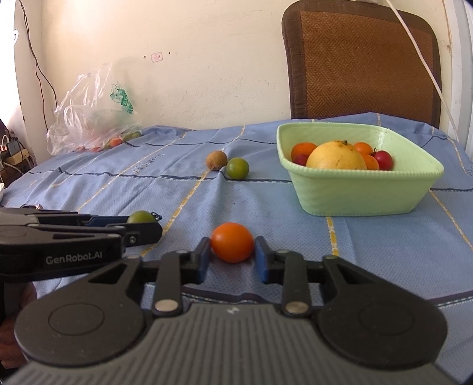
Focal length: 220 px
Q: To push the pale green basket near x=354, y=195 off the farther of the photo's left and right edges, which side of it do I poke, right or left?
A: right
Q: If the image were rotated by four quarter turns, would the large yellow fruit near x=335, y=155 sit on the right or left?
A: right
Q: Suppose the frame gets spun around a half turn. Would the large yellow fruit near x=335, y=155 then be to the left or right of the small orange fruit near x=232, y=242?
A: left
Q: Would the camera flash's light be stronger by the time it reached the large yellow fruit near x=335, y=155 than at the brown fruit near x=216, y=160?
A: yes
